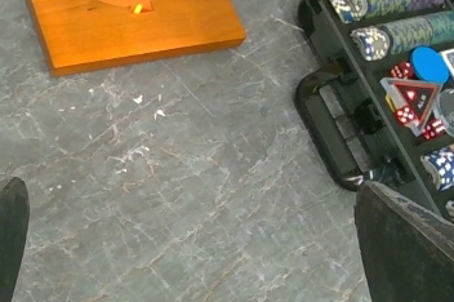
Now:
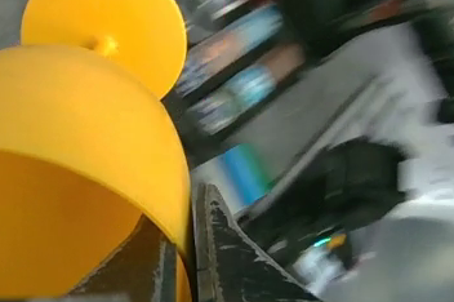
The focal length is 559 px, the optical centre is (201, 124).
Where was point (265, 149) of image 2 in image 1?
out of view
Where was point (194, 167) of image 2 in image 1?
hidden
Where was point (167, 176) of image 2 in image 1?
moved
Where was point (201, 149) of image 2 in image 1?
hidden
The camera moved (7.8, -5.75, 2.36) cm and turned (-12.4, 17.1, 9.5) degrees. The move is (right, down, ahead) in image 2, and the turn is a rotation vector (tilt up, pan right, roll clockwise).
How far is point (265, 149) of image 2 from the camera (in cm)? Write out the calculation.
In image 1: out of view, so can't triangulate
Estimated depth ≈ 70.3 cm
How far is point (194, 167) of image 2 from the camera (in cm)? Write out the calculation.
In image 1: hidden, so can't triangulate
Estimated depth ≈ 60.2 cm
